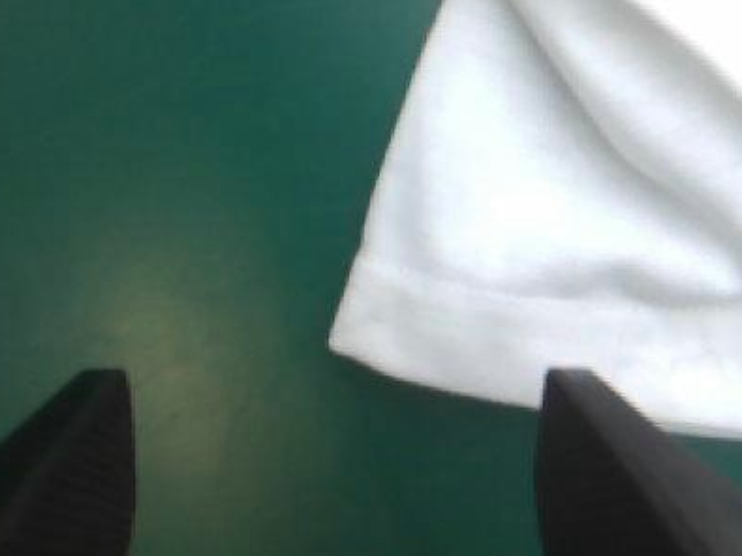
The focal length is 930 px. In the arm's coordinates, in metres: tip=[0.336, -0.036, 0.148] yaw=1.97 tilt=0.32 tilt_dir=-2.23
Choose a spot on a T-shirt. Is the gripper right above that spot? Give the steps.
T-shirt: pixel (664, 166)
Going straight down, the gripper lands at: (387, 331)
Gap right in the picture ≈ 0.049 m
Gap up in the picture ≈ 0.030 m
Picture right, in the arm's axes = (cos(yaw), sin(yaw)) = (cos(1.97), sin(1.97)) = (-0.389, 0.921)
Picture up, in the arm's axes = (-sin(yaw), cos(yaw)) = (-0.921, -0.389)
Move = gap right * picture right + gap up * picture up = 0.049 * (-0.389, 0.921) + 0.030 * (-0.921, -0.389) = (-0.047, 0.033) m
Target = tip + move = (0.336, -0.036) + (-0.047, 0.033) = (0.289, -0.003) m
Length of the move = sqrt((-0.047)^2 + 0.033^2) = 0.057 m
Lined up (within 0.02 m)? 0.057 >= 0.02, so no
